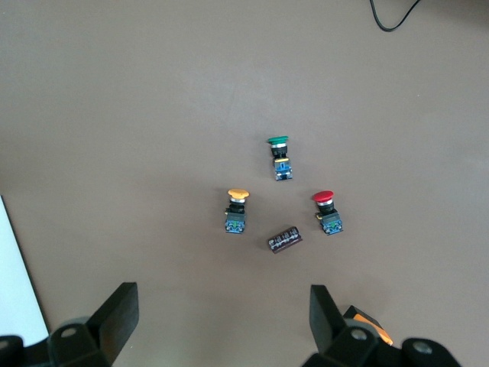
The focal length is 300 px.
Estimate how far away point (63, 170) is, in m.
0.567
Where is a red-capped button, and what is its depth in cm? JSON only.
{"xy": [323, 196], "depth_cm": 54.9}
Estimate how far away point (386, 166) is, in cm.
56.5
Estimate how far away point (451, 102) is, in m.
0.548
